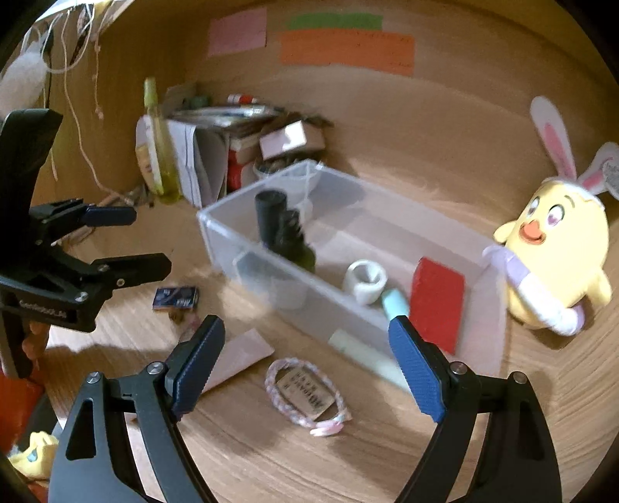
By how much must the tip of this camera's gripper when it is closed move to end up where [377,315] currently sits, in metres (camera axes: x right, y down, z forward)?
(0.040, -0.004, -0.001)

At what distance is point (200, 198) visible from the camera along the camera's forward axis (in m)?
0.319

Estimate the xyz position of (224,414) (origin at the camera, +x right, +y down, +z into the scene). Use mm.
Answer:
(-59, 116, 141)

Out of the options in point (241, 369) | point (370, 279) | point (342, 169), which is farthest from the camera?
point (342, 169)

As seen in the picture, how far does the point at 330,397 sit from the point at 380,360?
45mm

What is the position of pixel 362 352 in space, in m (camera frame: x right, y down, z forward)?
(0.041, 0.068, 0.159)

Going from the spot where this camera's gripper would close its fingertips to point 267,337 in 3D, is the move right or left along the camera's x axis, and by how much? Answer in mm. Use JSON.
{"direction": "left", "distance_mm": 33}

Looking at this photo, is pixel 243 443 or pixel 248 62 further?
pixel 248 62

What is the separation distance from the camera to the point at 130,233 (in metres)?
0.291

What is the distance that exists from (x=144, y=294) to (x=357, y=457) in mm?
252

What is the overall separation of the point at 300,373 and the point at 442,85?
13.97 inches

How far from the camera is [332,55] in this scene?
0.817ft

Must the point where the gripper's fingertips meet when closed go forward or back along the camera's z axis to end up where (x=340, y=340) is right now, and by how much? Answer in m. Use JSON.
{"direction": "forward", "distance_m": 0.040}

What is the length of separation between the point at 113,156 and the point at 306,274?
46.0cm

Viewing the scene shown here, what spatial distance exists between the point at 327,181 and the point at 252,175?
0.432 feet

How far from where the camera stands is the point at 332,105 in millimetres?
302

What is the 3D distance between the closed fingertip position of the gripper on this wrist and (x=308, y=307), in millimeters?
37

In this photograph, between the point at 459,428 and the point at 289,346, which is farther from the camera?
the point at 289,346

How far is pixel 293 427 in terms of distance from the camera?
138 millimetres

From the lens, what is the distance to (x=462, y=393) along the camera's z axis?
54 mm

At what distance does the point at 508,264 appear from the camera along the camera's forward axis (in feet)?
0.562

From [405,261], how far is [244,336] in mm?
198

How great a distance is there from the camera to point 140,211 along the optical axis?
33.6 centimetres

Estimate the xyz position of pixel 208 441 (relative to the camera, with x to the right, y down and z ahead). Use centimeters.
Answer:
(-7.0, 13.2, 12.3)

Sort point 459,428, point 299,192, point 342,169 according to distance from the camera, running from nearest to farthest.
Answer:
point 459,428
point 299,192
point 342,169

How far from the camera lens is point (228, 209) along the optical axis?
0.698ft
